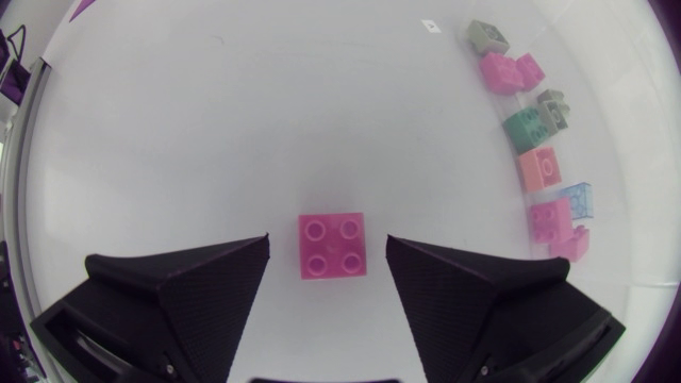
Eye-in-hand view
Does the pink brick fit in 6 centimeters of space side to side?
yes

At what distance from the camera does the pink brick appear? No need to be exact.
11 centimeters

